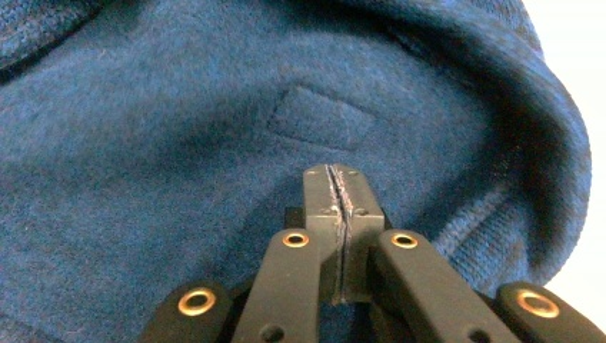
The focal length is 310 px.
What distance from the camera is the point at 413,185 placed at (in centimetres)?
11.7

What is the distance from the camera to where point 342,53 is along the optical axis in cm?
11.7

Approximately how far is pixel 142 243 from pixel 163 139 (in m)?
0.04

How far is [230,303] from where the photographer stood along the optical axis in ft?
0.19

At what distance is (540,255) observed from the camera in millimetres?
111

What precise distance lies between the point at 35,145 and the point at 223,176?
6.1 cm

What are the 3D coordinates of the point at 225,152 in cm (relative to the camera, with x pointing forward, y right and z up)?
(11.5, -2.9, 0.7)

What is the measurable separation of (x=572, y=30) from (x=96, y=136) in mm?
211

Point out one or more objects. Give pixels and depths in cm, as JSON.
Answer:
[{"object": "knit", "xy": [179, 143], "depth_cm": 11.0}]

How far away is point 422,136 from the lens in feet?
0.39

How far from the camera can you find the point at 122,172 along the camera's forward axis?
109 mm

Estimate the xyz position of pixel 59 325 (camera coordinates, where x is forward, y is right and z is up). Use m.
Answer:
(0.096, -0.076, -0.048)

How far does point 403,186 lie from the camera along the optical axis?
116mm

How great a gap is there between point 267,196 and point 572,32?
0.16m

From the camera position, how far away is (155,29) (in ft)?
0.37
